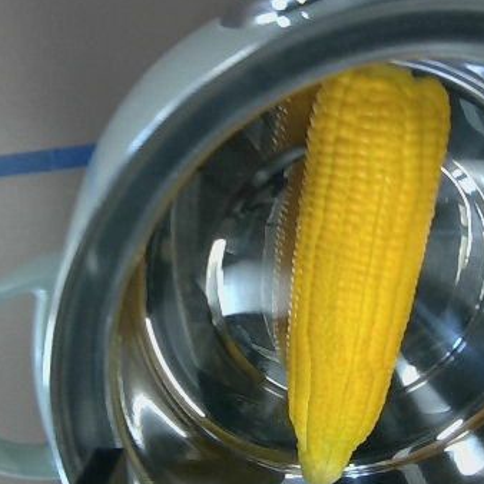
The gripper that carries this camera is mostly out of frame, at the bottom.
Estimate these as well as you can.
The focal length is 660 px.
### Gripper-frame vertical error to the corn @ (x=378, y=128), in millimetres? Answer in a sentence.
You'd move 82 mm up.

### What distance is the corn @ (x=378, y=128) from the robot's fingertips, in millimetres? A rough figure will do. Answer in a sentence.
It measures 113 mm.

